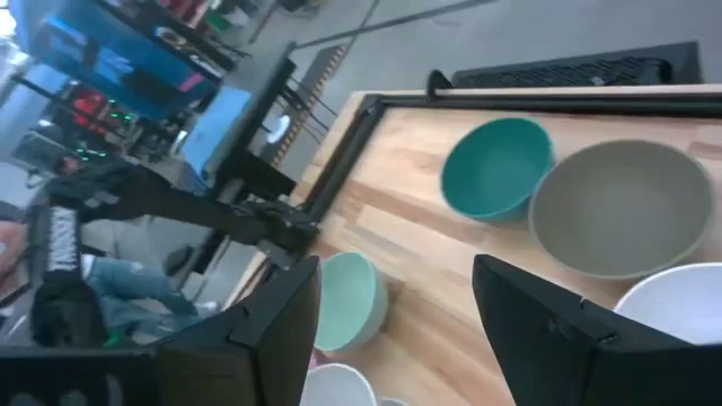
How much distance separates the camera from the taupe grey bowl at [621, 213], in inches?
approx. 15.1 in

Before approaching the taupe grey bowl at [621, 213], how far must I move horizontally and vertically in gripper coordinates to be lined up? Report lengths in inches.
10.4 in to the right, 3.5 in down

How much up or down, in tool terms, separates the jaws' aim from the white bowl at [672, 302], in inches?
5.0 in down

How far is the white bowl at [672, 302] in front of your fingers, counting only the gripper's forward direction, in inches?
approx. 6.3 in

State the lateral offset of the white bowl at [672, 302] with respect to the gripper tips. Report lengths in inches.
9.9 in to the right

